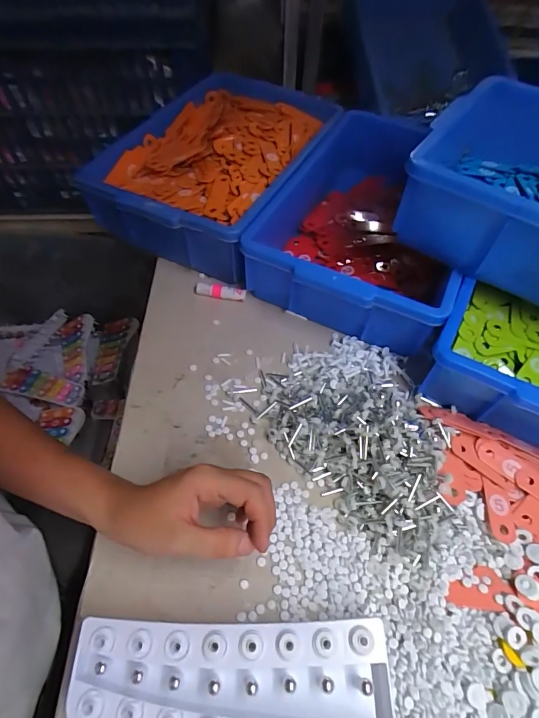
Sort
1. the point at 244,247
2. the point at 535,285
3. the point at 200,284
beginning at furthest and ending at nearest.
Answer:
the point at 200,284 > the point at 244,247 > the point at 535,285

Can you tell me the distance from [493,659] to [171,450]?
1.086 ft

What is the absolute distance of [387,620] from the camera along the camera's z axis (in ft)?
1.10

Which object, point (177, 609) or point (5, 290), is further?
point (5, 290)

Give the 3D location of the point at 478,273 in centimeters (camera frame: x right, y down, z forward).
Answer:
(21.7, -8.9, 41.2)

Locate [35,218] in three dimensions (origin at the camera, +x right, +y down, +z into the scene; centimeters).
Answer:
(-63.2, -38.1, 106.6)

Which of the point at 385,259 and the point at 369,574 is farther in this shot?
the point at 385,259

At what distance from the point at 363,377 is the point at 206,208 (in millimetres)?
306

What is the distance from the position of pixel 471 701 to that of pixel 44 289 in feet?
3.99

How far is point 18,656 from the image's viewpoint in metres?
0.32

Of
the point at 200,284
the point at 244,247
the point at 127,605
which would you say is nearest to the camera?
the point at 127,605

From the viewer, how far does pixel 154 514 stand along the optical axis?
30.6 cm

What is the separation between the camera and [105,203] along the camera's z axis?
0.51 metres

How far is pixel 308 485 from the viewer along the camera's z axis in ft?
1.31

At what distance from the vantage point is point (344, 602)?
1.117ft

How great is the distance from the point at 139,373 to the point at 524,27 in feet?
4.39

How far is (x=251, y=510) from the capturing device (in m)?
0.30

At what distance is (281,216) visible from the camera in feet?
1.73

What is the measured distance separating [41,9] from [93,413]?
83.4 cm

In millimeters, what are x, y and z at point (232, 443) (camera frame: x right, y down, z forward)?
(-40, 90, 419)

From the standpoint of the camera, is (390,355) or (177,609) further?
(390,355)

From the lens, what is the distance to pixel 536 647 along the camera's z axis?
309mm

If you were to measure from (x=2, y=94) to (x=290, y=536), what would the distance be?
3.449ft
